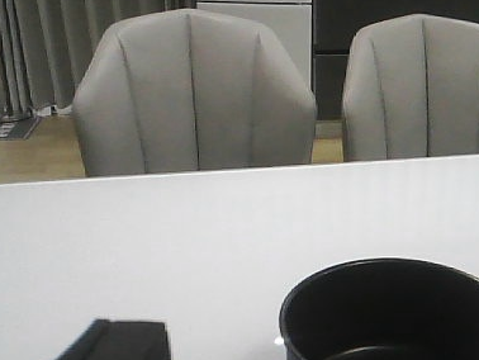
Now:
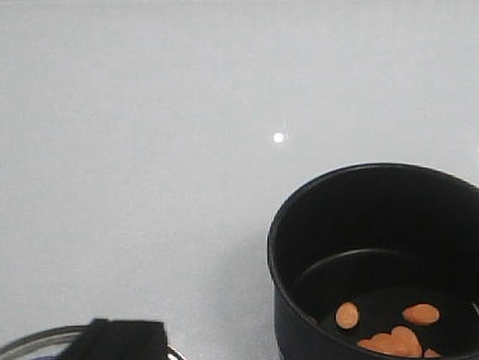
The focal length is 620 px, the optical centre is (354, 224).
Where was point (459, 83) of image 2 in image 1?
[443, 218]
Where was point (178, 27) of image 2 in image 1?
[193, 193]
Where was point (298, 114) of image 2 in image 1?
[301, 249]
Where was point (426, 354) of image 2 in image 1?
out of view
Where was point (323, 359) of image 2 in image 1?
out of view
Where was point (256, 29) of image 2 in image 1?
[261, 191]
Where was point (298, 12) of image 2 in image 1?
[297, 177]
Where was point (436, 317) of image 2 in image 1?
out of view
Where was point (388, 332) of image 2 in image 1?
out of view
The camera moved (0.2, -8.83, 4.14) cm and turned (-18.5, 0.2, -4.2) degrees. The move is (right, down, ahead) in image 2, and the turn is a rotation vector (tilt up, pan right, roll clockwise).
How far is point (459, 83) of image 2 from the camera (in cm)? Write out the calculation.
Match in image 1: (443, 218)
Lens distortion: small
Without the rotation = (443, 218) rotated by (18.5, -0.2, 4.2) degrees = (454, 17)
Shift in y = 17 − 83 = -66 px
Pixels from centre = 17 − 224 = -207 px
Depth = (focal length × move down − pixels from centre × move ahead) / shift = (620 × (-8.83) − (-207) × 4.14) / (-66) = (-5474.6 − (-856.98)) / (-66) = -4617.62 / (-66) = 70.0 cm
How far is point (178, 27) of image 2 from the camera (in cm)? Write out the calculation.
Match in image 1: (193, 193)
Lens distortion: small
Without the rotation = (193, 193) rotated by (18.5, -0.2, 4.2) degrees = (189, -32)
Shift in y = -32 − 27 = -59 px
Pixels from centre = -32 − 224 = -256 px
Depth = (focal length × move down − pixels from centre × move ahead) / shift = (620 × (-8.83) − (-256) × 4.14) / (-59) = (-5474.6 − (-1059.84)) / (-59) = -4414.76 / (-59) = 74.8 cm
